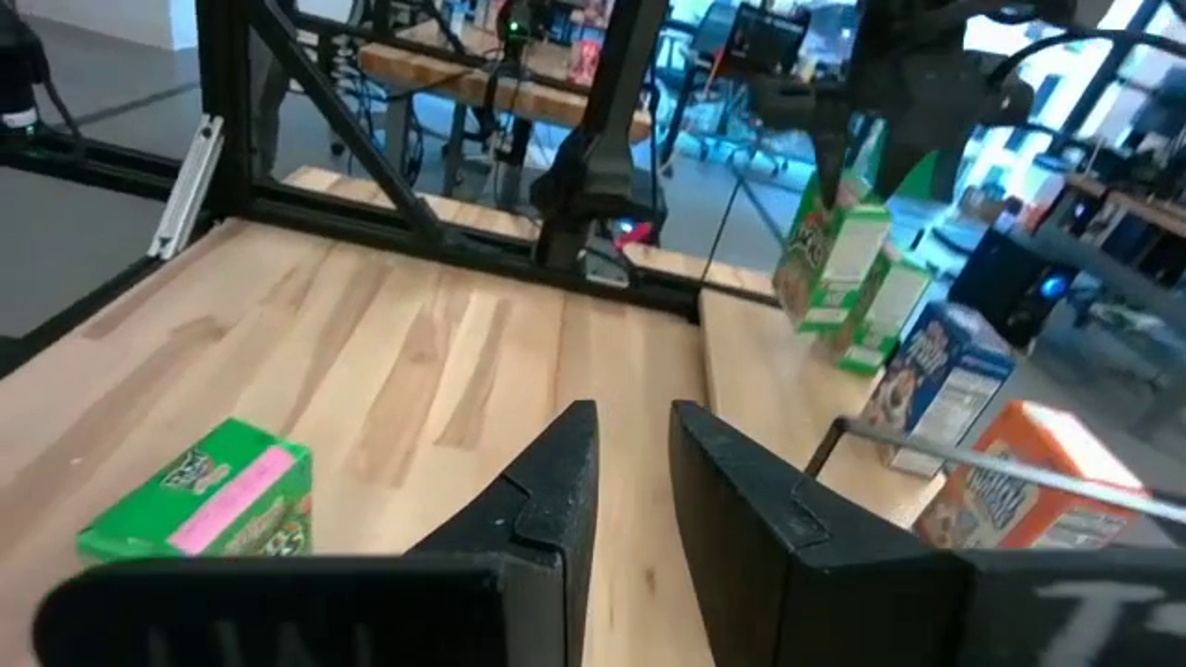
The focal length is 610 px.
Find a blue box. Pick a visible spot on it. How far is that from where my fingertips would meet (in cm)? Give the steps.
Where the fingertips would meet: pixel (649, 432), depth ≈ 10.9 cm
Blue box: pixel (949, 369), depth ≈ 43.8 cm
Forward = object depth - fingertip depth = 43.8 - 10.9 = 32.9 cm
Right of the fingertips ≈ 25.0 cm
Down from the fingertips ≈ 1.1 cm
Straight-line distance = sqrt(forward^2 + right^2 + down^2) = sqrt(32.9^2 + 25.0^2 + 1.1^2) = 41.3 cm
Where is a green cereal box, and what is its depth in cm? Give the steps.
Pixel: (834, 241)
Edges: (797, 326), (859, 180)
Span in pixels = sqrt((859 - 797)^2 + (326 - 180)^2) = 159 px
Actual span ≈ 12.8 cm
Depth = focal length * actual span / span in pixels = 610 * 12.8 / 159 = 49.1 cm
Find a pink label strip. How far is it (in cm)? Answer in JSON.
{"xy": [232, 499], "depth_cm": 23.2}
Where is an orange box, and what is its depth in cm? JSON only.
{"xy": [990, 510], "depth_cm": 36.4}
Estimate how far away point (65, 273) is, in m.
0.530
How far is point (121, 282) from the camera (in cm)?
51.3
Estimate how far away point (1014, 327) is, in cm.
292.1
